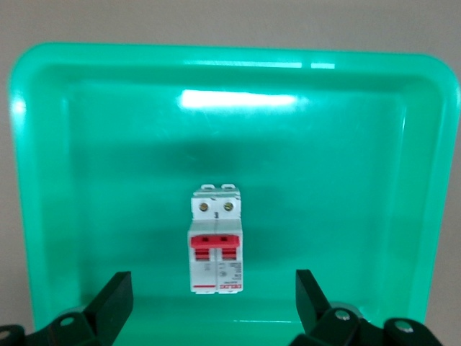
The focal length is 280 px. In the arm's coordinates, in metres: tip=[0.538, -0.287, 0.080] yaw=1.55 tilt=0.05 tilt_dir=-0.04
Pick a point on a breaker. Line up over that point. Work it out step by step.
Breaker: pixel (215, 234)
Where the gripper would land: (215, 258)
Offset right in the image: about 0.001 m
Offset up in the image: about 0.017 m
Image right, in the arm's axes = (cos(yaw), sin(yaw)) = (cos(1.55), sin(1.55)) = (0.021, 1.000)
Image up, in the arm's axes = (-sin(yaw), cos(yaw)) = (-1.000, 0.021)
Move = offset right * image right + offset up * image up = 0.001 * (0.021, 1.000) + 0.017 * (-1.000, 0.021) = (-0.017, 0.001) m
New position = tip + move = (0.538, -0.287) + (-0.017, 0.001) = (0.521, -0.286) m
Length of the move = sqrt((-0.017)^2 + 0.001^2) = 0.017 m
Lined up before moving (within 0.02 m)? 0.017 < 0.02, so yes
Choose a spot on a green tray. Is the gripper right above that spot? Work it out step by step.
Green tray: pixel (333, 142)
Where the gripper would land: (215, 258)
Offset right in the image: about 0.099 m
Offset up in the image: about 0.072 m
Image right, in the arm's axes = (cos(yaw), sin(yaw)) = (cos(1.55), sin(1.55)) = (0.021, 1.000)
Image up, in the arm's axes = (-sin(yaw), cos(yaw)) = (-1.000, 0.021)
Move = offset right * image right + offset up * image up = 0.099 * (0.021, 1.000) + 0.072 * (-1.000, 0.021) = (-0.070, 0.101) m
New position = tip + move = (0.538, -0.287) + (-0.070, 0.101) = (0.468, -0.186) m
Length of the move = sqrt((-0.070)^2 + 0.101^2) = 0.123 m
Lined up (within 0.02 m)? 0.123 >= 0.02, so no
